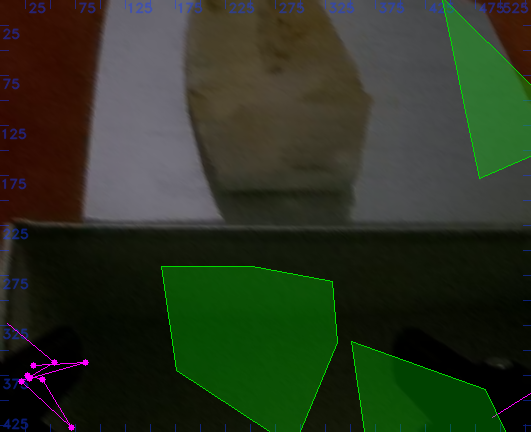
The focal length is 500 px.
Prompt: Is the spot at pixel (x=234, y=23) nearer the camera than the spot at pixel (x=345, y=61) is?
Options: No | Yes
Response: No

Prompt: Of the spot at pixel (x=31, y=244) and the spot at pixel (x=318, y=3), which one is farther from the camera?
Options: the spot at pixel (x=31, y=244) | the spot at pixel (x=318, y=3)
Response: the spot at pixel (x=318, y=3)

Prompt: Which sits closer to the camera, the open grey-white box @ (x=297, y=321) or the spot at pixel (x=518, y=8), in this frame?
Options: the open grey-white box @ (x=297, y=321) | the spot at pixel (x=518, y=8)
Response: the open grey-white box @ (x=297, y=321)

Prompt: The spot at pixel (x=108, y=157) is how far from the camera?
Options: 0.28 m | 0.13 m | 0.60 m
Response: 0.28 m

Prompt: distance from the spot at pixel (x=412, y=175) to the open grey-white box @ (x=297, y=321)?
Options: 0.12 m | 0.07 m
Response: 0.12 m

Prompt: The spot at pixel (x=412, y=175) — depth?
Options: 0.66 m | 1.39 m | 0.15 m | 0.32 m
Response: 0.32 m

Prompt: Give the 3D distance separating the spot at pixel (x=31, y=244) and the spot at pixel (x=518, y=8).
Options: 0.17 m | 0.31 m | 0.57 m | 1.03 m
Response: 0.57 m

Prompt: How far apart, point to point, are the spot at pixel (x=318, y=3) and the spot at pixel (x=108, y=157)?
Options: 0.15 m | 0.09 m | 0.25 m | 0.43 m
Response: 0.15 m

